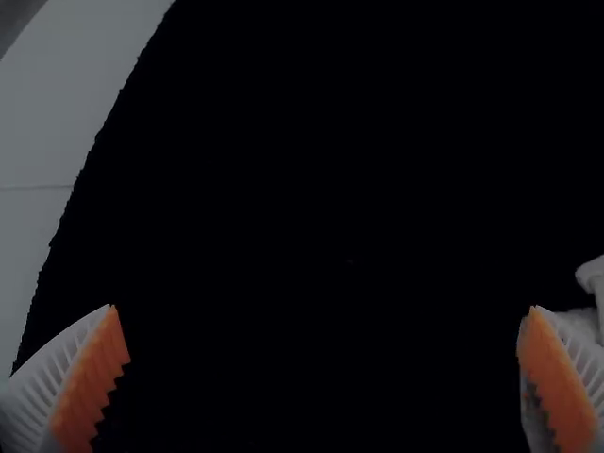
(1) Between point (47, 247) and point (64, 41), which is further from where the shot was taken? Reply in plain English.
Solution: The more distant is point (64, 41).
(2) Quick one: depth of point (123, 20), in centimeters? Reply in plain English.
Solution: It's 38.5 centimetres away.
(3) Is point (25, 194) nearer the camera than point (91, 31), or is it the reverse? Reply in plain English.
Solution: Point (25, 194) is the nearer one.
(4) Judging from the image, how far is point (123, 20) from point (47, 247), in centimeters? Reply in plain English.
Solution: About 23.6 centimetres apart.
(5) Let me know the depth of point (32, 212). I need it in centimeters. Reply in plain English.
Solution: Estimated at 27.1 centimetres.
(6) does point (48, 227) exceed 60 centimetres in distance from the camera
Solution: no
